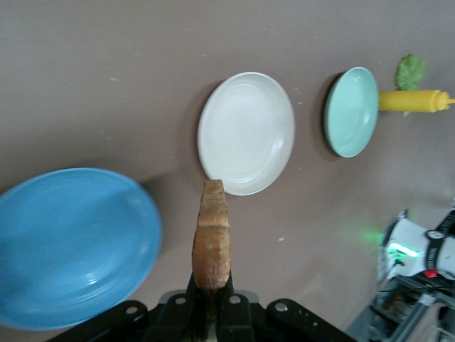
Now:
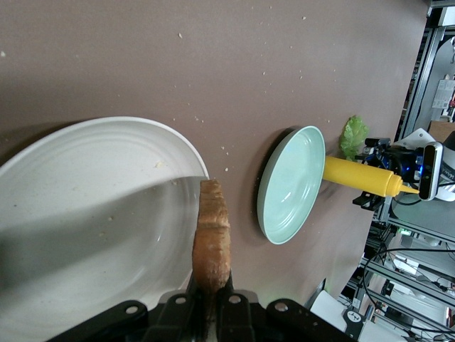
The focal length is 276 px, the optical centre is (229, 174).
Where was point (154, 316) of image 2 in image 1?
on the gripper
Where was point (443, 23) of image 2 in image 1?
out of view
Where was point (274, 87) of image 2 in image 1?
[325, 45]
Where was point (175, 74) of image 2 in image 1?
[263, 49]
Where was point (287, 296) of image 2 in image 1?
[365, 213]
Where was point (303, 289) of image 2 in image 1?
[382, 213]
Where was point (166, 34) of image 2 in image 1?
[257, 29]
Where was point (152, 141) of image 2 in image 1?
[258, 85]
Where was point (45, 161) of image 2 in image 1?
[219, 95]
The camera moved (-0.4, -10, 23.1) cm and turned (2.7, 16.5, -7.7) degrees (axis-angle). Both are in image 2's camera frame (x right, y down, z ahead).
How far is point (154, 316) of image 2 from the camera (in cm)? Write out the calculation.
In image 1: it moves with the camera, so can't triangulate
Depth by eye ~ 11.2 cm
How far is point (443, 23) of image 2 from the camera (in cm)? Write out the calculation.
In image 1: out of view, so can't triangulate
Depth by eye ~ 150.2 cm
